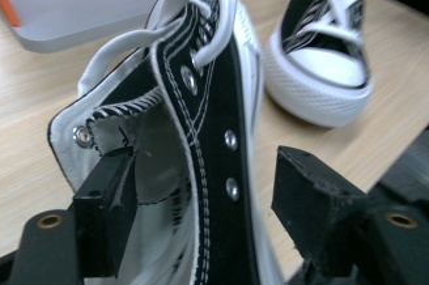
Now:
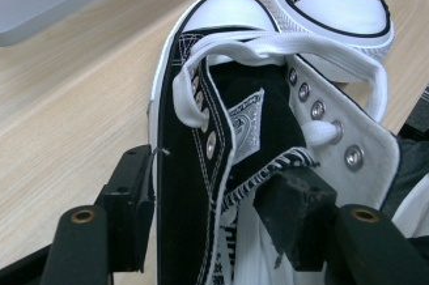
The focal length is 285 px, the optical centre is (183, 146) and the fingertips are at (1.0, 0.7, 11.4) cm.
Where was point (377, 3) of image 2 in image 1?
[359, 63]
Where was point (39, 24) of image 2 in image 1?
[75, 40]
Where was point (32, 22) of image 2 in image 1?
[69, 38]
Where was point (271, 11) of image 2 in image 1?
[266, 56]
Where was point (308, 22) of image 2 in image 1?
[297, 69]
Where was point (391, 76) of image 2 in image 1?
[372, 135]
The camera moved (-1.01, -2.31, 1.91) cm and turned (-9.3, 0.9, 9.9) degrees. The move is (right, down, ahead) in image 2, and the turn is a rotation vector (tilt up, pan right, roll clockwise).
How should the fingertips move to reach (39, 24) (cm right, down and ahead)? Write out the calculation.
Same point in image 1: (75, 40)
Lens distortion: small
Corrected for the turn = (75, 40) rotated by (9.3, -0.9, -9.9) degrees = (40, 6)
Disparity in y = 6 − 24 = -18 px
Pixels from centre = 6 − 146 = -140 px
Depth = (focal length × move down − pixels from centre × move ahead) ÷ disparity = (285 × (-2.31) − (-140) × 1.91) ÷ (-18) = (-658.35 − (-267.4)) ÷ (-18) = -390.95 ÷ (-18) = 21.7 cm
Right of the camera = (x − centre x) × depth ÷ focal length = (39 − 183) × 21.7 ÷ 285 = -11.0 cm
Down from the camera = (y − centre y) × depth ÷ focal length = (24 − 146) × 21.7 ÷ 285 = -9.3 cm
Offset = (right, down, depth) − fingertips = (-11.0, -9.3, 21.7) − (1.0, 0.7, 11.4) = (-12.0, -10.0, 10.3) cm
Between the fingers? no
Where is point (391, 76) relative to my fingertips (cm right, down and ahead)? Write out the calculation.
Same point in image 1: (372, 135)
Lens distortion: small
Corrected for the turn = (372, 135) rotated by (9.3, -0.9, -9.9) degrees = (362, 56)
Disparity in x = 362 − 391 = -29 px
Pixels from centre = 362 − 183 = 179 px
Depth = (focal length × move right − pixels from centre × move ahead) ÷ disparity = (285 × (-1.01) − 179 × 1.91) ÷ (-29) = (-287.85 − 341.89) ÷ (-29) = -629.74 ÷ (-29) = 21.7 cm
Right of the camera ≈ 16.1 cm
Down from the camera ≈ -5.4 cm
Offset = (right, down, depth) − fingertips = (16.1, -5.4, 21.7) − (1.0, 0.7, 11.4) = (15.1, -6.1, 10.3) cm
Between the fingers? no
